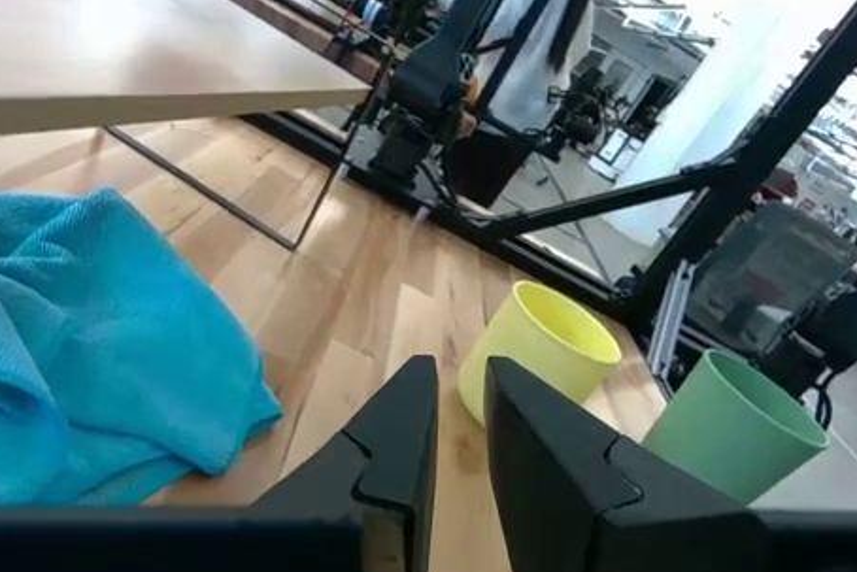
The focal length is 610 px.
Query: Estimate the position of the green cup with respect to the gripper's fingertips: three numbers x, y, z in centimeters, camera axes x right, y down, z forward.
Result: [18.2, 7.2, 25.4]
